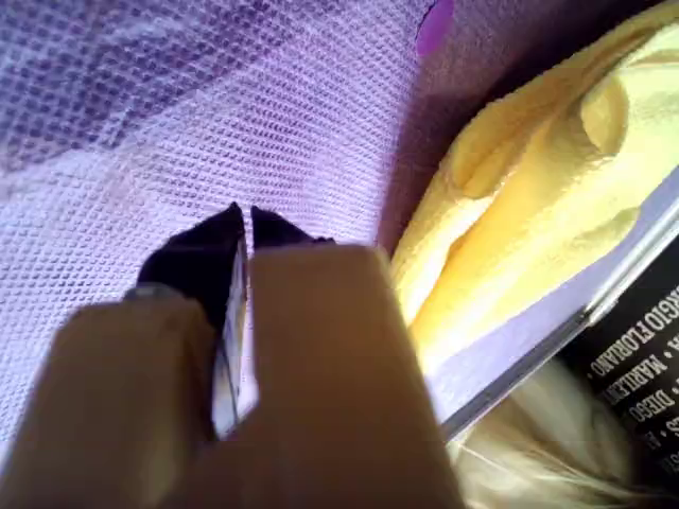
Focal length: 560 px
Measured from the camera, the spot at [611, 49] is 13.6 centimeters away.
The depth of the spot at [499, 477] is 93.0 centimeters.
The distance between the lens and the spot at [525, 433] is 91.2 centimeters.
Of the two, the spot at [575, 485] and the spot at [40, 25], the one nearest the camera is the spot at [40, 25].
